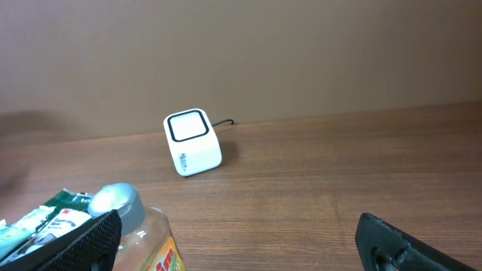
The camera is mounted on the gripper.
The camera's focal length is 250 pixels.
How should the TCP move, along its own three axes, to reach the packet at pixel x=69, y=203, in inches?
left: 11.5, then down: 8.2, then forward: 10.0

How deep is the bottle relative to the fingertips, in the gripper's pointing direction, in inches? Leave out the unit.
1.9

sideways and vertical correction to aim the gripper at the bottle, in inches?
left: 2.5, then down: 2.9

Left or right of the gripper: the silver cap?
left

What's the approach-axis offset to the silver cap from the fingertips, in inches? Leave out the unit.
2.2

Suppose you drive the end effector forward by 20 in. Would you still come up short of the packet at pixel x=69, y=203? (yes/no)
No

